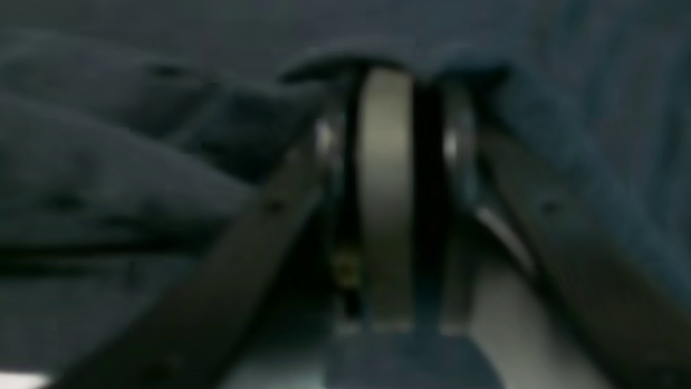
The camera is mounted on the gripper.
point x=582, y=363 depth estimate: 6.1 cm
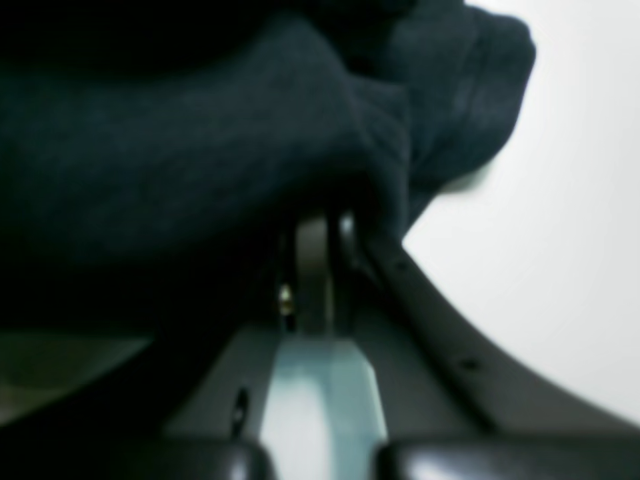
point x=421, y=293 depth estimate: 7.2 cm
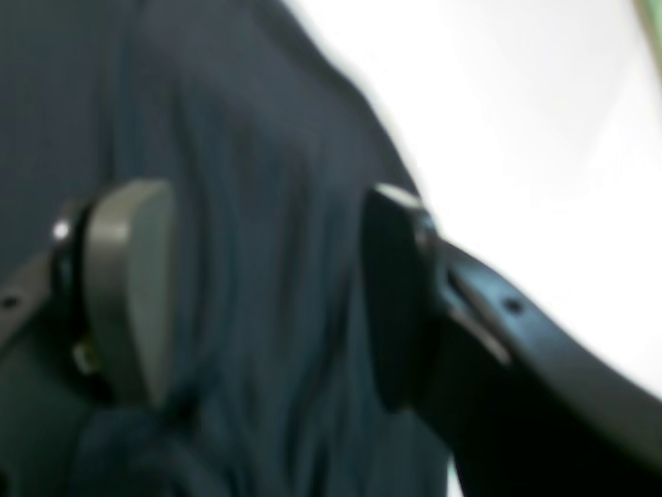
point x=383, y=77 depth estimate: 29.8 cm
